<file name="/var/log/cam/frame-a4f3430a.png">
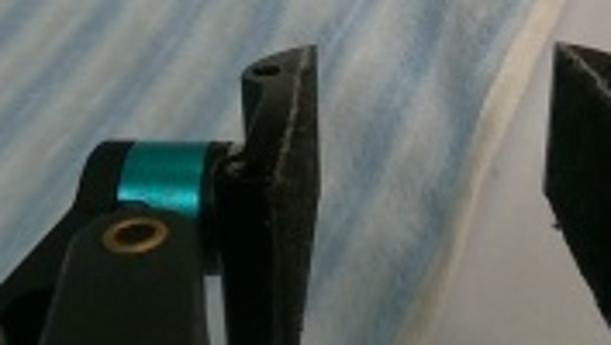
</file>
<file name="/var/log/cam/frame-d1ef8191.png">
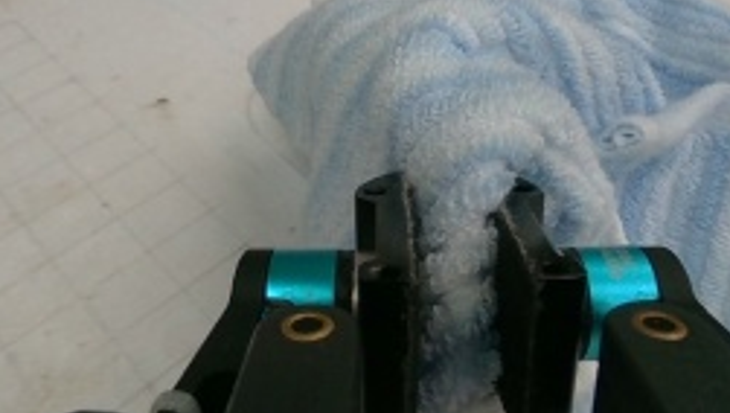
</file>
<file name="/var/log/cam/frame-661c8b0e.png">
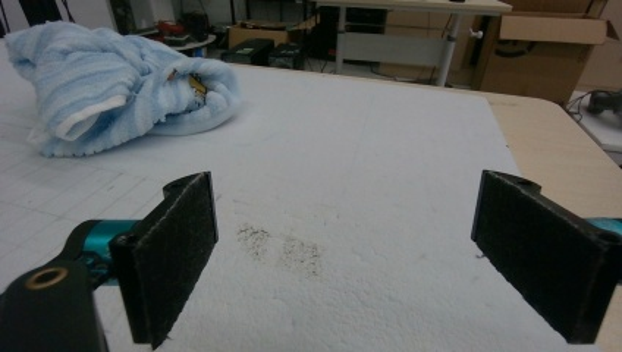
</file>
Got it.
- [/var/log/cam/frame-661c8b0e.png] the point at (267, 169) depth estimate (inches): 9.1
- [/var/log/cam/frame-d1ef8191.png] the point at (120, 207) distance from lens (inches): 8.4
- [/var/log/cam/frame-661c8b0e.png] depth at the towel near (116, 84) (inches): 9.2
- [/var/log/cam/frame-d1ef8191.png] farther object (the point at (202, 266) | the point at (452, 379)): point at (202, 266)
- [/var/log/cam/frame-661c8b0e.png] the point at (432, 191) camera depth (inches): 8.4
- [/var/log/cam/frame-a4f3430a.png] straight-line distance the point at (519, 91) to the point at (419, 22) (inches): 1.2
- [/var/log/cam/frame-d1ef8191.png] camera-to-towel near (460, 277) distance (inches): 3.6
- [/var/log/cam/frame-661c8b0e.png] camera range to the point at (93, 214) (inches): 7.4
